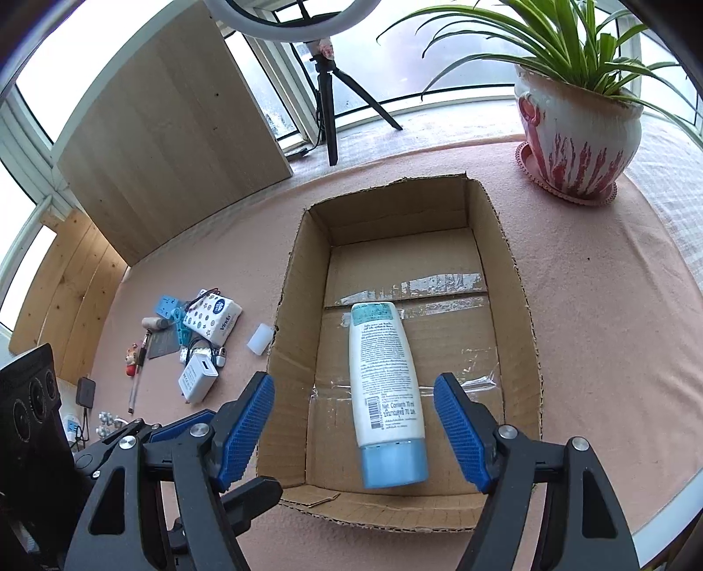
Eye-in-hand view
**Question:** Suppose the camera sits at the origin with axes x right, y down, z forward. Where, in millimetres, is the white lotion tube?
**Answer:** [24, 75, 162]

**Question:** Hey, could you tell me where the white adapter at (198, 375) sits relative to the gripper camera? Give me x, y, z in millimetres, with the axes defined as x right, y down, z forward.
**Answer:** [-163, 75, 249]

